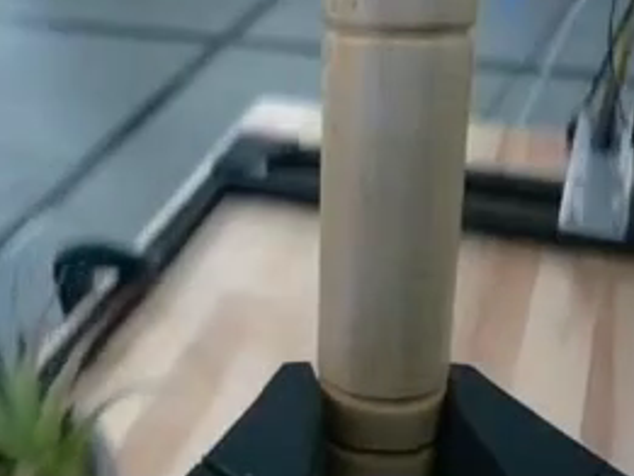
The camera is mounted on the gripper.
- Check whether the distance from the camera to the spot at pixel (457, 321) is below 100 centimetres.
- yes
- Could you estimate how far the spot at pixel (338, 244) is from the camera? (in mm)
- Somewhere near 90 millimetres.
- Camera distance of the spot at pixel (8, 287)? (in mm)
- Approximately 2087 millimetres.
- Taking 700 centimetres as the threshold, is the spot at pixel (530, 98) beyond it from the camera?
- no
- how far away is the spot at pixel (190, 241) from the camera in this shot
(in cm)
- Its depth is about 64.7 centimetres.
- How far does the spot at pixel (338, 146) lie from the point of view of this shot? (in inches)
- It's roughly 3.5 inches from the lens.
